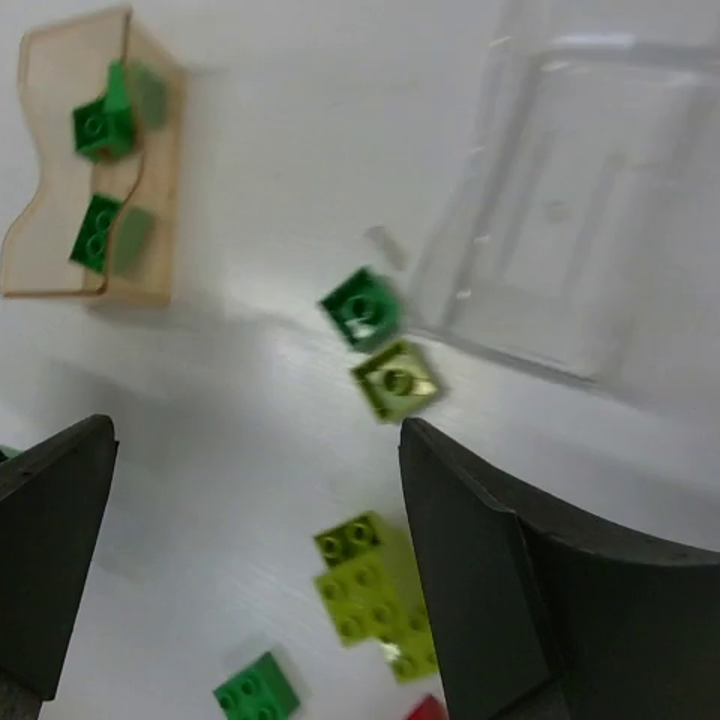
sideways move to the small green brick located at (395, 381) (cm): 6.3 right
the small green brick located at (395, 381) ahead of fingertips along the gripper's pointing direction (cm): 9.5
